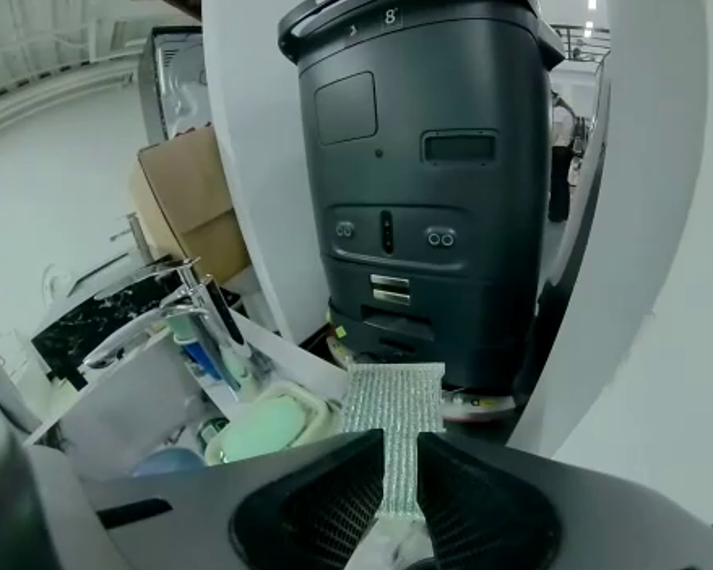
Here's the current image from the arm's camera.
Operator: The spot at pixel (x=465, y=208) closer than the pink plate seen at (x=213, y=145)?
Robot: Can't see any pink plate.
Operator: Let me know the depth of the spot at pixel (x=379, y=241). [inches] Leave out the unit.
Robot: 20.8
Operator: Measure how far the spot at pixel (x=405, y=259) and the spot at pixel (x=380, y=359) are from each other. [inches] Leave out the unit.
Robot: 13.9
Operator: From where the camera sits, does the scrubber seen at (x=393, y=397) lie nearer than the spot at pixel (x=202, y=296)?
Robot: Yes.
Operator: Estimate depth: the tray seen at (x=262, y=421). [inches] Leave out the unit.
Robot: 8.7
